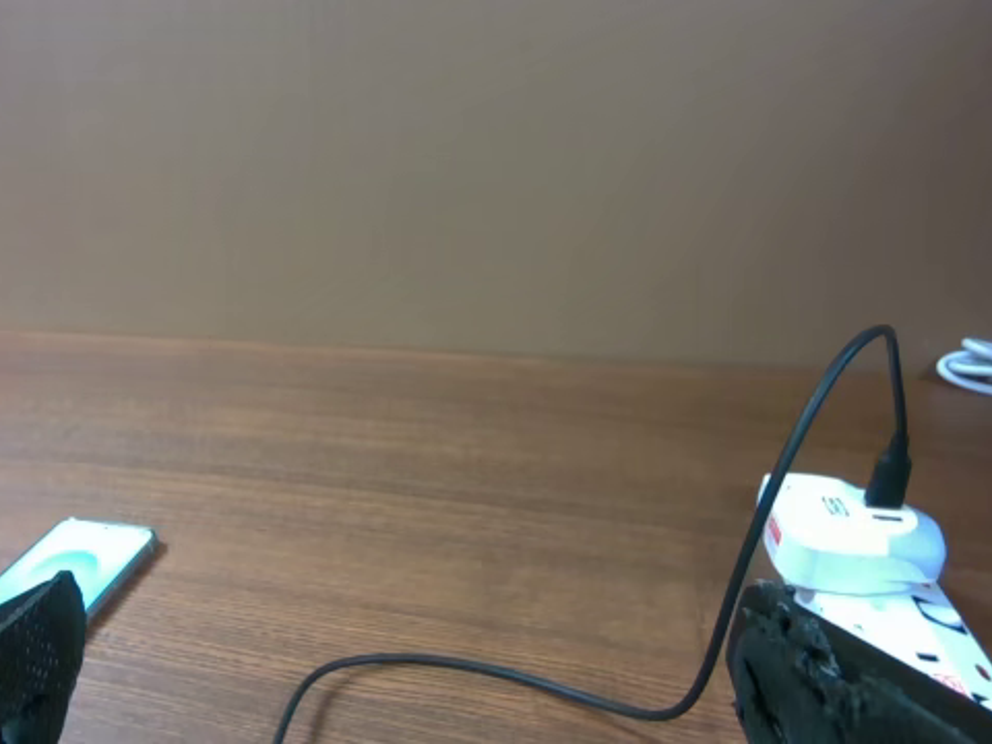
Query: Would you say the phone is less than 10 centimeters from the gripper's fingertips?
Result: no
